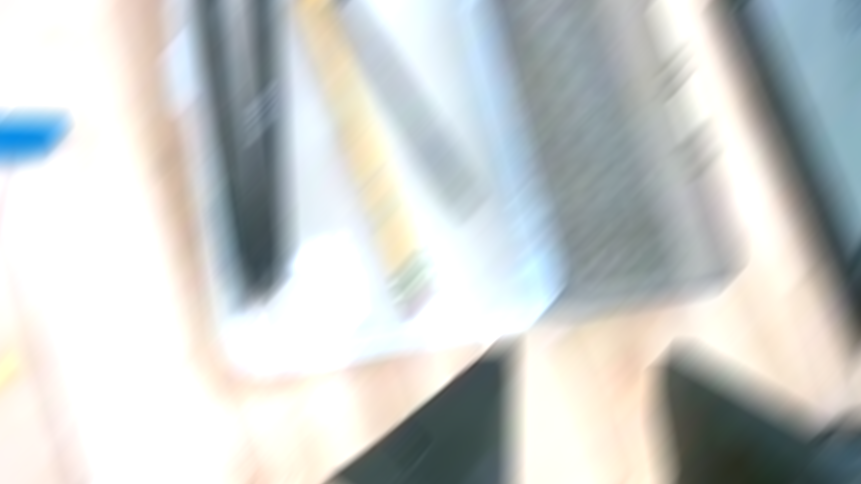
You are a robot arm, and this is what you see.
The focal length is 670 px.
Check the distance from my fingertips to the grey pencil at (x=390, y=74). 0.233 meters.
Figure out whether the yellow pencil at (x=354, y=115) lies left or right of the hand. Left.
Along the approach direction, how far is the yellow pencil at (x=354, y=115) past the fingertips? 0.197 meters.
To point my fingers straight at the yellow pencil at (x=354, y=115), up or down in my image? Up.
